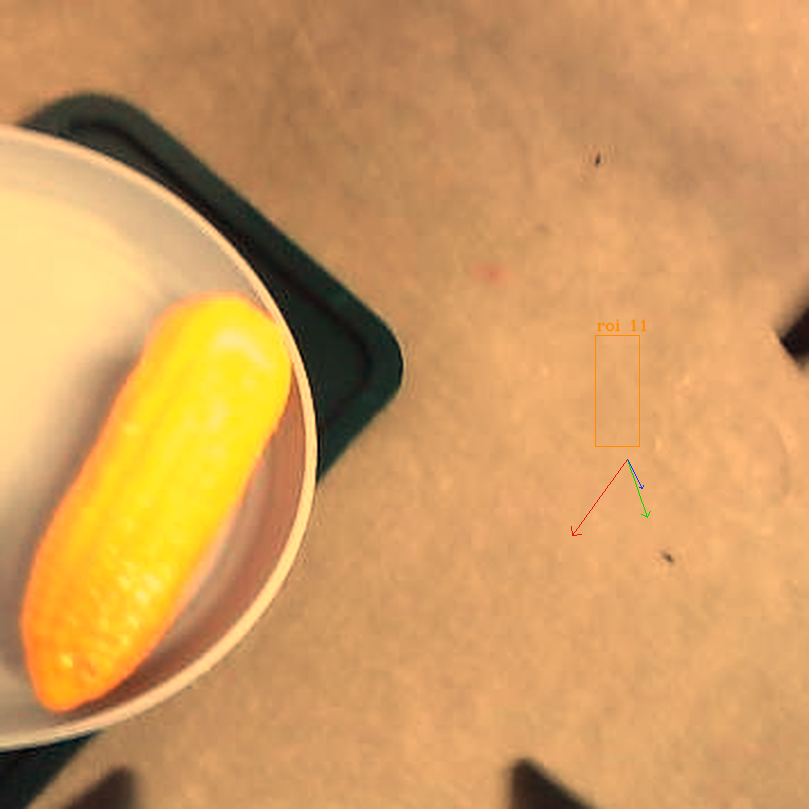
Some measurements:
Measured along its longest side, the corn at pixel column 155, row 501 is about 13.2 cm.
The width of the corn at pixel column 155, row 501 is 4.4 cm.
